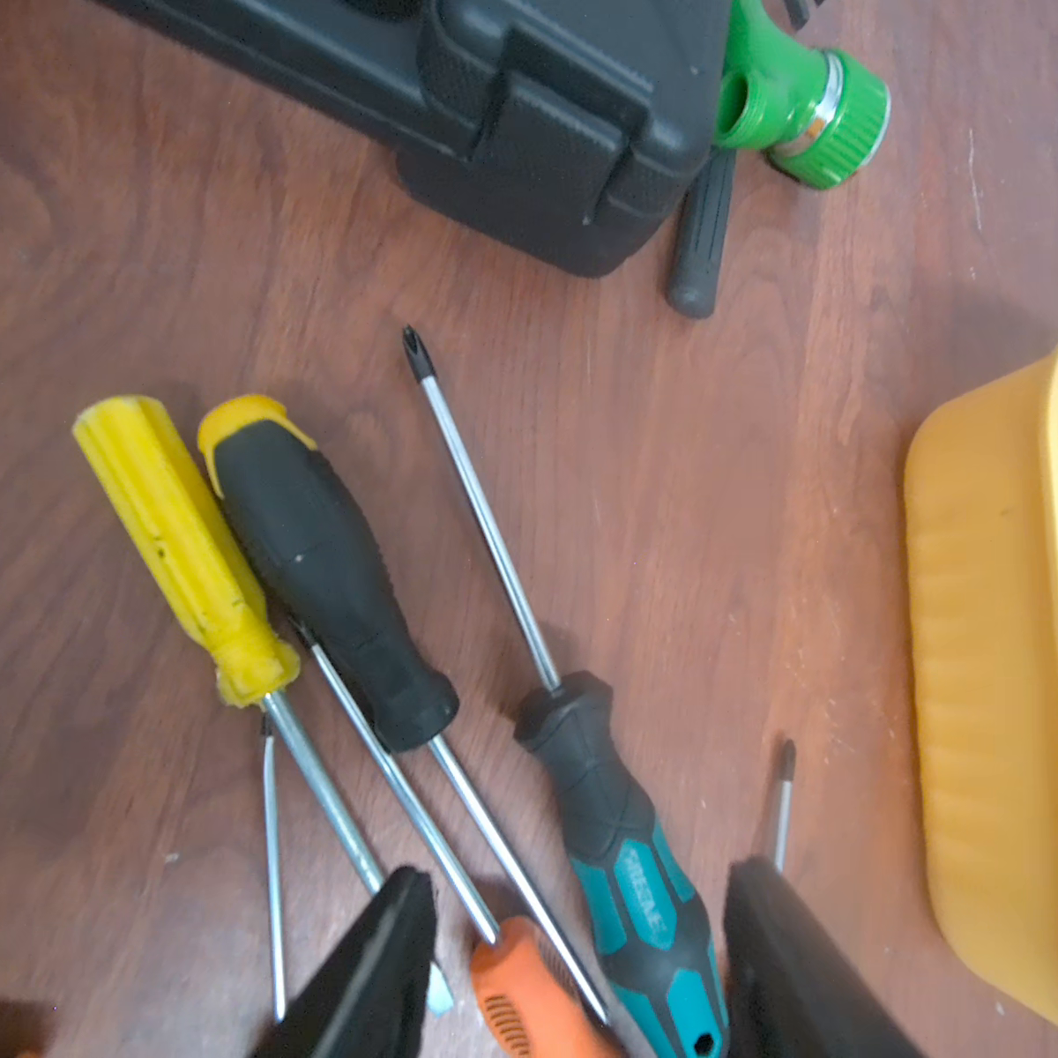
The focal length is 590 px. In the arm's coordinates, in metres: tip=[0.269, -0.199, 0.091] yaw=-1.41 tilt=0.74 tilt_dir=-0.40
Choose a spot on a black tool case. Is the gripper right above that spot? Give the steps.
Black tool case: pixel (543, 108)
Going straight down, the gripper lands at: (470, 779)
Offset right in the picture: about 0.000 m
Offset up in the picture: about 0.147 m
Picture right, in the arm's axes = (cos(yaw), sin(yaw)) = (cos(-1.41), sin(-1.41)) = (0.160, -0.987)
Picture up, in the arm's axes = (-sin(yaw), cos(yaw)) = (0.987, 0.160)
Move = offset right * picture right + offset up * picture up = 0.000 * (0.160, -0.987) + 0.147 * (0.987, 0.160) = (0.145, 0.024) m
Goal = tip + move = (0.269, -0.199) + (0.145, 0.024) = (0.414, -0.175) m
Distance to move = sqrt(0.145^2 + 0.024^2) = 0.147 m
Lined up (within 0.02 m)? 0.147 >= 0.02, so no
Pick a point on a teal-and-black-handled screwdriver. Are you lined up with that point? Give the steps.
Teal-and-black-handled screwdriver: pixel (643, 901)
Going straight down, the gripper lands at: (470, 779)
Offset right in the picture: about 0.042 m
Offset up in the picture: about -0.029 m
Picture right, in the arm's axes = (cos(yaw), sin(yaw)) = (cos(-1.41), sin(-1.41)) = (0.160, -0.987)
Picture up, in the arm's axes = (-sin(yaw), cos(yaw)) = (0.987, 0.160)
Move = offset right * picture right + offset up * picture up = 0.042 * (0.160, -0.987) + (-0.029) * (0.987, 0.160) = (-0.022, -0.046) m
Goal = tip + move = (0.269, -0.199) + (-0.022, -0.046) = (0.247, -0.245) m
Distance to move = sqrt((-0.022)^2 + (-0.046)^2) = 0.051 m
Lined up (within 0.02 m)? 0.051 >= 0.02, so no
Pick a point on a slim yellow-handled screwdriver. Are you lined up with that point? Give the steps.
Slim yellow-handled screwdriver: pixel (126, 431)
Going straight down, the gripper lands at: (470, 779)
Offset right in the picture: about -0.080 m
Offset up in the picture: about 0.077 m
Picture right, in the arm's axes = (cos(yaw), sin(yaw)) = (cos(-1.41), sin(-1.41)) = (0.160, -0.987)
Picture up, in the arm's axes = (-sin(yaw), cos(yaw)) = (0.987, 0.160)
Move = offset right * picture right + offset up * picture up = -0.080 * (0.160, -0.987) + 0.077 * (0.987, 0.160) = (0.063, 0.091) m
Goal = tip + move = (0.269, -0.199) + (0.063, 0.091) = (0.332, -0.108) m
Distance to move = sqrt(0.063^2 + 0.091^2) = 0.111 m
Lined up (within 0.02 m)? 0.111 >= 0.02, so no
